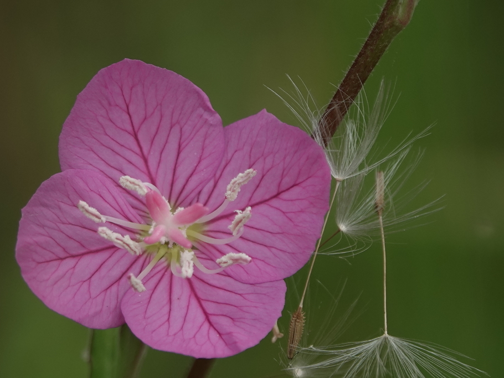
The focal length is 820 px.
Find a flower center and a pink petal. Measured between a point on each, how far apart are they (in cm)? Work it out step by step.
Flower center: pixel (174, 230), depth ~ 5.6 cm
Pink petal: pixel (269, 197), depth ~ 5.5 cm
Offset across the image ~ 0.7 cm
Depth offset = 5.6 - 5.5 = 0.1 cm
Straight-line distance = sqrt(offset across the image**2 + depth offset**2) = sqrt(0.7**2 + 0.1**2) = 0.7 cm
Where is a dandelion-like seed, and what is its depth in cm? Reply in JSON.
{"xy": [351, 132], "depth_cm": 6.1}
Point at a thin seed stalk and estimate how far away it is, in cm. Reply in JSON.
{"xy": [299, 312], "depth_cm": 5.5}
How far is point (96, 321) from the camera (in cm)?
5.4
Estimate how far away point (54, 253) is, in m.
0.05
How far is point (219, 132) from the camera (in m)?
0.06
